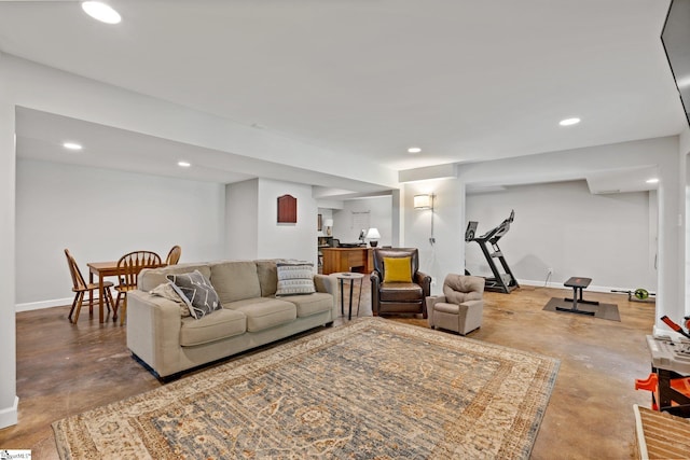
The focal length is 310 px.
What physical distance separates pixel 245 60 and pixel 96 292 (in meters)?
5.20

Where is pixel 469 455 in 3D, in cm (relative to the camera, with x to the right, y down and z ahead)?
(68, 123, 169)

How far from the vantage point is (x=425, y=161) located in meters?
5.14

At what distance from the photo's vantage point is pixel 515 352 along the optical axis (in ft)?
10.2

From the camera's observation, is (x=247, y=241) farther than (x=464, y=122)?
Yes

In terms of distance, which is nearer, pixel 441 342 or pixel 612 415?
pixel 612 415

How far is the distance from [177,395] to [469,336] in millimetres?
2987

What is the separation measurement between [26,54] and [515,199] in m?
7.99

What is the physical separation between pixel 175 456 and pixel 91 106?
8.31ft

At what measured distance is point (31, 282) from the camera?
464cm

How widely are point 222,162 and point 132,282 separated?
2.18 metres

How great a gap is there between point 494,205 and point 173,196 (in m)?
7.17

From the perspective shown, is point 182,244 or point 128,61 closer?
point 128,61

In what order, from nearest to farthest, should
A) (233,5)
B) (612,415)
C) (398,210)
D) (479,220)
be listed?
1. (233,5)
2. (612,415)
3. (398,210)
4. (479,220)

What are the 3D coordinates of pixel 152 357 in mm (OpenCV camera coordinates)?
(-1571, 1039, 2525)

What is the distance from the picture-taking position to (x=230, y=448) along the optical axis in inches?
67.9

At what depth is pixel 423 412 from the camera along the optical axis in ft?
6.80

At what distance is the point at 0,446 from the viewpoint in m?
1.77

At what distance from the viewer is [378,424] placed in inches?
76.4

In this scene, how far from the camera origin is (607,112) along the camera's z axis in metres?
3.00

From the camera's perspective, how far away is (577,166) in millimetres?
4348

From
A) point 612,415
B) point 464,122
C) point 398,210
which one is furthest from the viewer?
point 398,210

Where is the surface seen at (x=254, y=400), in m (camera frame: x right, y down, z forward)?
(-0.64, 1.21, 2.20)
